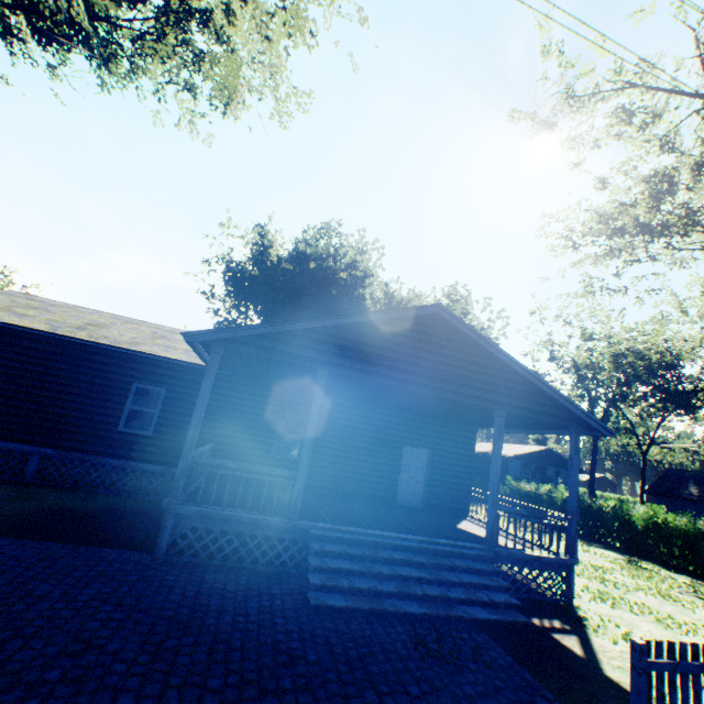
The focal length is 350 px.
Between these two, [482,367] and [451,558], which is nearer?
[451,558]

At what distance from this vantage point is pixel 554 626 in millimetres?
7422

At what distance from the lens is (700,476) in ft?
93.0

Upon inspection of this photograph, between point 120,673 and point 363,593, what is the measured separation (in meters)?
4.58

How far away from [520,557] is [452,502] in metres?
5.04

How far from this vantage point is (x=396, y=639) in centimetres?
572

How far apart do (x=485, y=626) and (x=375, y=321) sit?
6762 mm

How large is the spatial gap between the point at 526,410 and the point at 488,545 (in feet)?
11.9

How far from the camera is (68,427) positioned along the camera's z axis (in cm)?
1119

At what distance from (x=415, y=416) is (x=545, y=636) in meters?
8.03

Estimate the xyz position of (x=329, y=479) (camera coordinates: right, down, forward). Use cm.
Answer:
(-83, 466, 1291)

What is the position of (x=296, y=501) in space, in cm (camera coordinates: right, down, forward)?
(-123, 331, 781)

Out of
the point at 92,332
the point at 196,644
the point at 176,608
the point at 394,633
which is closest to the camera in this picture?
the point at 196,644

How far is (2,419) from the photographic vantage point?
425 inches

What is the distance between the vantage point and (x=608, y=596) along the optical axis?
32.8 ft

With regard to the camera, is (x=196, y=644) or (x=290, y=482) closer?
(x=196, y=644)

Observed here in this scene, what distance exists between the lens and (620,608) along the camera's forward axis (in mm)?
9242

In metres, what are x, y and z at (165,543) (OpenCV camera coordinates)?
(-3.72, 3.83, 7.03)

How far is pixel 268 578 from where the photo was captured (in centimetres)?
716

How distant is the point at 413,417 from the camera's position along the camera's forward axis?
1420 cm

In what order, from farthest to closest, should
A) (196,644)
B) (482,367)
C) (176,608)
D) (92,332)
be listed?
(92,332) → (482,367) → (176,608) → (196,644)

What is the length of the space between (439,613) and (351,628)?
1.86 m

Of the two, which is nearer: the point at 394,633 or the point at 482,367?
the point at 394,633
